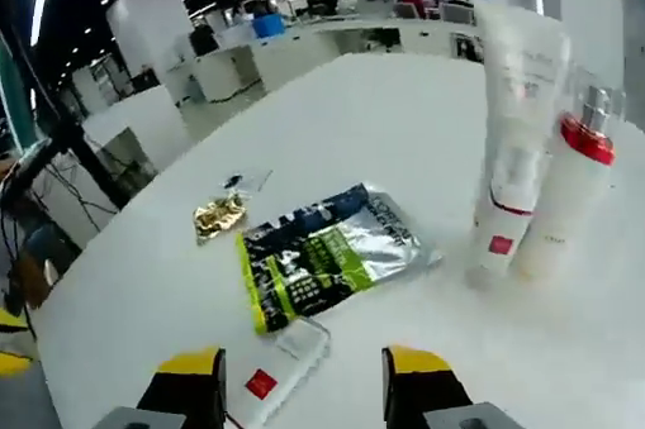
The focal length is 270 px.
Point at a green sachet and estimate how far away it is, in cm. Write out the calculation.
Position in the image: (325, 260)
Edges: (246, 288), (401, 220)
Span in pixels = sqrt((401 - 246)^2 + (288 - 220)^2) = 169 px
Real span ≈ 14.7 cm
Depth = focal length * real span / span in pixels = 270 * 14.7 / 169 = 23.5 cm
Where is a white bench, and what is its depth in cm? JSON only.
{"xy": [150, 252], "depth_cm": 28.2}
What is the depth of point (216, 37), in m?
2.523
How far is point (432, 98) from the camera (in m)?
0.407
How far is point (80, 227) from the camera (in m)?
1.304
